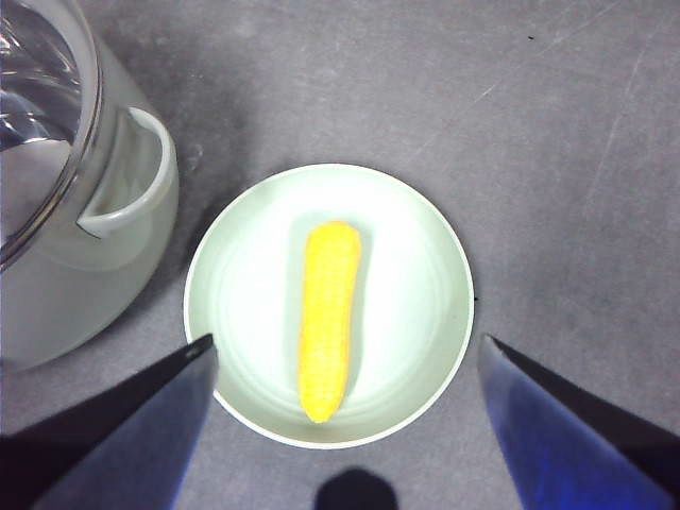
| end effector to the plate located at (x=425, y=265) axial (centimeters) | 21.3 |
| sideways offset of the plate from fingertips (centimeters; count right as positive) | 5.8 |
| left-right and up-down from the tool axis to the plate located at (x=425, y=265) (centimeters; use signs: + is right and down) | 5.8, 6.4 |
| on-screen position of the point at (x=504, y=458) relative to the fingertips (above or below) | below |
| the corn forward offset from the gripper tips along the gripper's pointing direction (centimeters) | 15.9 |
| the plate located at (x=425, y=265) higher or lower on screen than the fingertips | higher |
